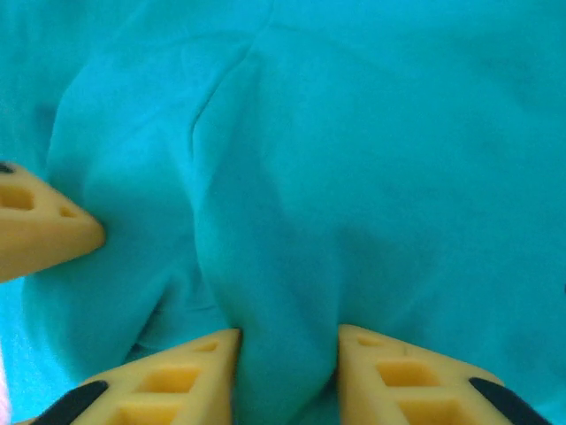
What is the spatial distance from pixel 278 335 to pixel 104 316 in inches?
2.97

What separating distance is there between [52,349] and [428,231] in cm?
14.5

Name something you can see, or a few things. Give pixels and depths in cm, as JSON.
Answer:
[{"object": "t-shirt", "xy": [283, 266], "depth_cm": 9.8}]

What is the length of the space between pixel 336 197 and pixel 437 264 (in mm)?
34

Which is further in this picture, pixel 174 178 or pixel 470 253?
pixel 174 178

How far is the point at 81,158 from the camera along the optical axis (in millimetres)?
132

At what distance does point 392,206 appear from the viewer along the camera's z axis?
0.327 ft

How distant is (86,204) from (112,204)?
14 millimetres

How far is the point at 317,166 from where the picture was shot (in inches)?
4.03

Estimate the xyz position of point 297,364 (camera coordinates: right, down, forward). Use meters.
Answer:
(0.003, 0.038, 0.087)

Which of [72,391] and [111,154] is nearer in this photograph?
[72,391]

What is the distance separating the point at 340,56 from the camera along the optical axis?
107 mm

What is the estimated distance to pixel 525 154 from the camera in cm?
9.6

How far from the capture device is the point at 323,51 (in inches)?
4.26

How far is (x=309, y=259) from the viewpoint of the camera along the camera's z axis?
99 millimetres

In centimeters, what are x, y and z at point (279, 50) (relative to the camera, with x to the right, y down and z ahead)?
(-0.1, -5.3, 11.1)

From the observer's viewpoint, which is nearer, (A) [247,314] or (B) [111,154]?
(A) [247,314]

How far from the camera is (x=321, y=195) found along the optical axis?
101 millimetres
